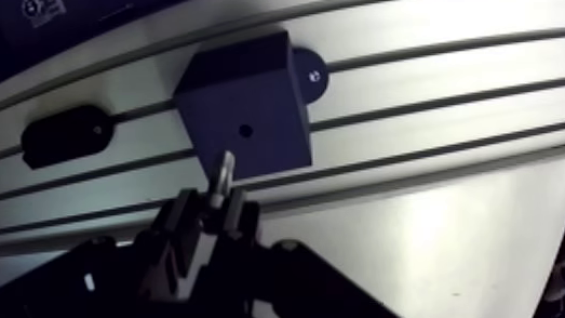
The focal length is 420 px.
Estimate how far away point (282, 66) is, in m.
0.243
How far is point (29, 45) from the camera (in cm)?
28.6
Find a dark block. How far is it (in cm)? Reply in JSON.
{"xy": [242, 108], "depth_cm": 25.6}
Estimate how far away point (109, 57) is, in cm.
31.0
